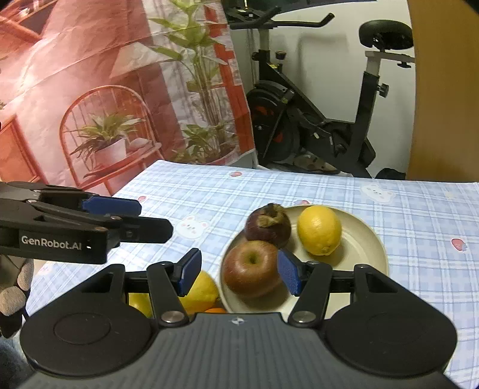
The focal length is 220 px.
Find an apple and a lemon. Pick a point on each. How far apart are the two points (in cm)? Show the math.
Apple: at (250, 273), depth: about 20.1 cm
Lemon: at (320, 229), depth: about 22.6 cm
Difference in the image plane: about 8.5 cm
Depth difference = 22.6 - 20.1 = 2.5 cm
Distance = sqrt(difference in the image plane^2 + depth difference^2) = sqrt(8.5^2 + 2.5^2) = 8.9 cm
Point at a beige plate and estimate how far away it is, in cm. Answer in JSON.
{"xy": [359, 246], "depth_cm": 23.7}
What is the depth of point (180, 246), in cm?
32.6
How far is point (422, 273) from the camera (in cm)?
18.6
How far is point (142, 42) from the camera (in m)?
0.66
